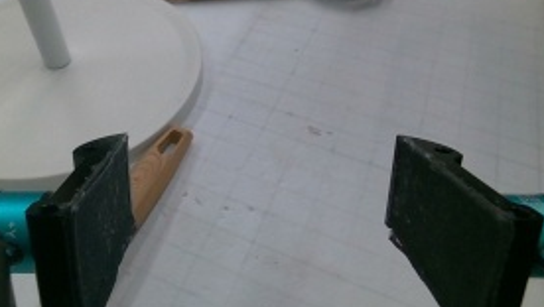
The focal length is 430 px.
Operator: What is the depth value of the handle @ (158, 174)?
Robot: 234 mm
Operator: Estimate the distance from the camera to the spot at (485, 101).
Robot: 319 mm
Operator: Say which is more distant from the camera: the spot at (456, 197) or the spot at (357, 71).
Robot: the spot at (357, 71)
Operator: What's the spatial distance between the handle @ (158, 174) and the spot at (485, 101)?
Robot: 234 mm
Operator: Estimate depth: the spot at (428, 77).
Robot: 329 mm
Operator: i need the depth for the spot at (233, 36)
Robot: 341 mm
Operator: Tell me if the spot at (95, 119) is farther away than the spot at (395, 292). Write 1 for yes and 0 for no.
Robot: 1
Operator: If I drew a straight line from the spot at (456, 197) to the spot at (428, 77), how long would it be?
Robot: 265 mm
